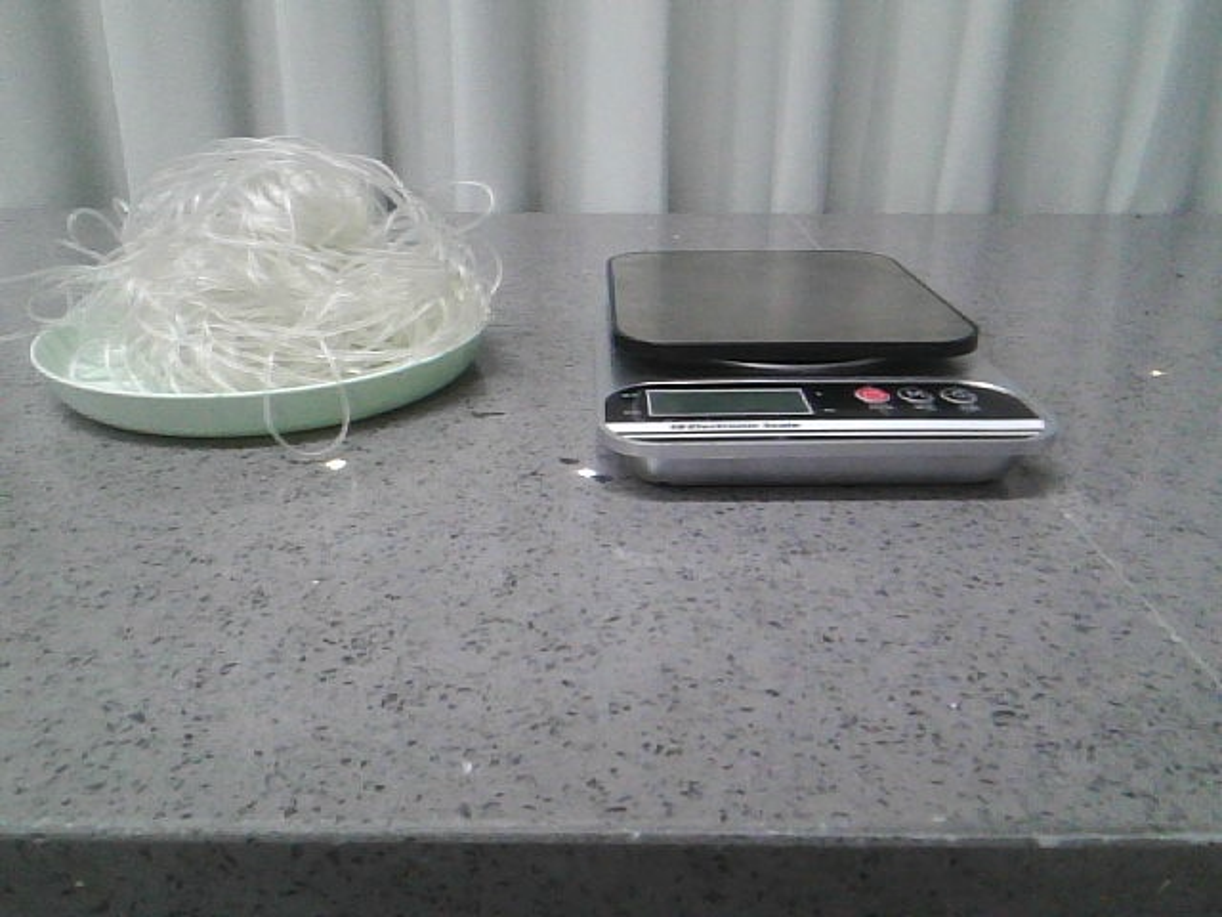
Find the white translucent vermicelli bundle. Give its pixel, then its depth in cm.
(293, 272), 35.3 cm
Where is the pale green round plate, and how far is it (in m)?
(228, 377), 0.344 m
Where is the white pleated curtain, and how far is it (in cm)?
(564, 107), 80.6 cm
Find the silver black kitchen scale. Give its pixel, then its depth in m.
(749, 367), 0.347 m
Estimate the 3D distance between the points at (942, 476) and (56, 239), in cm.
78.4
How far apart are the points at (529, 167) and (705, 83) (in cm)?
16.6
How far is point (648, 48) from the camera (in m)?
0.717
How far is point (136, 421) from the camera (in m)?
0.332
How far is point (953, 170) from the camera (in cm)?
75.2
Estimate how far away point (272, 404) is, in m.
0.328
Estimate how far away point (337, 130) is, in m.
0.745
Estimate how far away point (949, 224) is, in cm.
76.5
